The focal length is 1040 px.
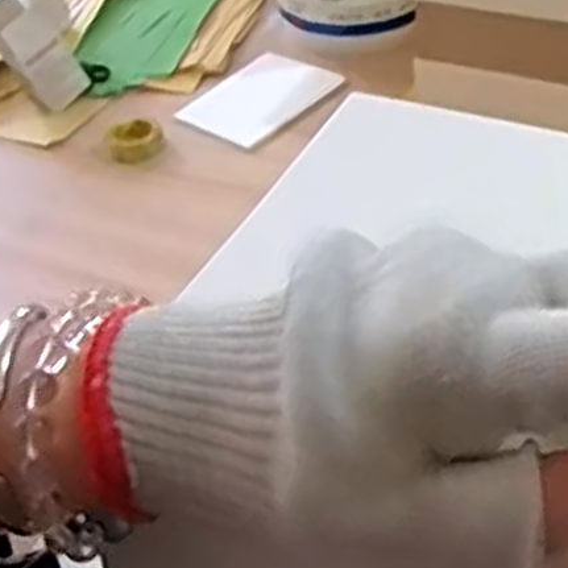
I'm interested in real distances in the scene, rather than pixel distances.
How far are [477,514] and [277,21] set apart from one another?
132.6 cm

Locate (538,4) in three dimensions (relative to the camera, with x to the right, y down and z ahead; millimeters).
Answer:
(274, -300, 1088)

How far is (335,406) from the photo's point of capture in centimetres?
21.3

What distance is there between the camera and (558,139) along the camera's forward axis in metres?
0.376

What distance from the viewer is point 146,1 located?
59.04 inches

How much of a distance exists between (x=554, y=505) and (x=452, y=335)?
0.124 feet

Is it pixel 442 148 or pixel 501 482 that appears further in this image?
pixel 442 148

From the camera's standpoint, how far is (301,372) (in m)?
0.219

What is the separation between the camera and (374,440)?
210mm

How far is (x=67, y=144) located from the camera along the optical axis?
1278 millimetres

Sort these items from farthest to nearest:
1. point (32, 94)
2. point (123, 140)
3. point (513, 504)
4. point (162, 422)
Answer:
point (32, 94) > point (123, 140) > point (162, 422) > point (513, 504)

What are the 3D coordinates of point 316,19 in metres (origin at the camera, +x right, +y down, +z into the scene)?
(0.043, -0.345, 1.331)

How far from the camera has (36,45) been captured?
1.280 m

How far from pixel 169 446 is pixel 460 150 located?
0.650ft

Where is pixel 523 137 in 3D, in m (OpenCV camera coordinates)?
(0.090, -0.054, 0.381)

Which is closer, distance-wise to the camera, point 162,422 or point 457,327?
point 457,327

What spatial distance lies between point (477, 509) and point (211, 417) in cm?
6.2

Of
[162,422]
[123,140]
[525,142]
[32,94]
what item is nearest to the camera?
[162,422]

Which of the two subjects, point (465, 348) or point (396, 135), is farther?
point (396, 135)

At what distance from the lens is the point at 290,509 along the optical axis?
8.72 inches

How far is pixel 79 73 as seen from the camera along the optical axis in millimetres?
1331

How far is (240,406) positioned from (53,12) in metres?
1.230

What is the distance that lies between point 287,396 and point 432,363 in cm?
3.3
